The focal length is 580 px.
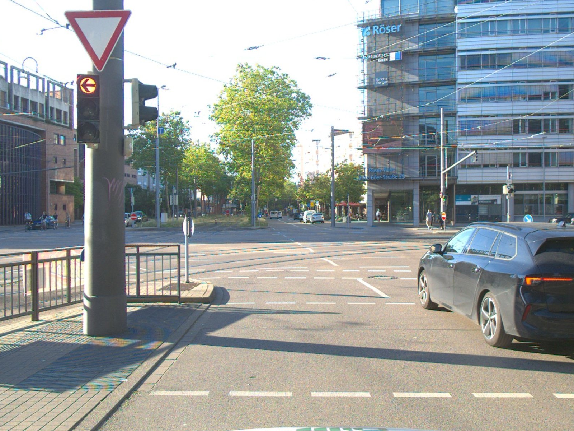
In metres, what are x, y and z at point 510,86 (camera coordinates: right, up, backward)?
(23.05, 12.66, -58.70)

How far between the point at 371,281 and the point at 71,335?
759 centimetres

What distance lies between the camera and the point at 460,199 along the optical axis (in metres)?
62.0

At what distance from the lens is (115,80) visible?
7.39 m

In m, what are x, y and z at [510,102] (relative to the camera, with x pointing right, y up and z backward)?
(23.00, 11.12, -58.69)

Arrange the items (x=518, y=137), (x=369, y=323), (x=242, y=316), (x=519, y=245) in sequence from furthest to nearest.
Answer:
(x=518, y=137), (x=242, y=316), (x=369, y=323), (x=519, y=245)

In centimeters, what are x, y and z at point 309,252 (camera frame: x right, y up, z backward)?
(89, -141, -2305)

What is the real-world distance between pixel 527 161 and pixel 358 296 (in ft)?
175

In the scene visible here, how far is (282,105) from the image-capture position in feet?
226

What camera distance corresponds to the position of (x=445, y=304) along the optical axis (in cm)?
889

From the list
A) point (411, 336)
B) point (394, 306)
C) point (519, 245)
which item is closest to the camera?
point (519, 245)

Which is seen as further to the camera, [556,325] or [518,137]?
[518,137]

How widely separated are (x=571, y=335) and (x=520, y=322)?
0.57m

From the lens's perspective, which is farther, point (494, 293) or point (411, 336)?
point (411, 336)

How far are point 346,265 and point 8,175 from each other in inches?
2112

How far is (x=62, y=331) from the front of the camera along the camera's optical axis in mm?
7759

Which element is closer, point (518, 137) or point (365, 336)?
point (365, 336)

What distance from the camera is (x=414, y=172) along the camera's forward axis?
6241cm

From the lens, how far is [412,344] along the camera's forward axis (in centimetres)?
692

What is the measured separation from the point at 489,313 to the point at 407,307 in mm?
2664

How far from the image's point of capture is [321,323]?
8.19 m

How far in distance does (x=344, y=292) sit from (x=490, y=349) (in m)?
5.01

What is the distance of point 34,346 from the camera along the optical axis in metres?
6.88
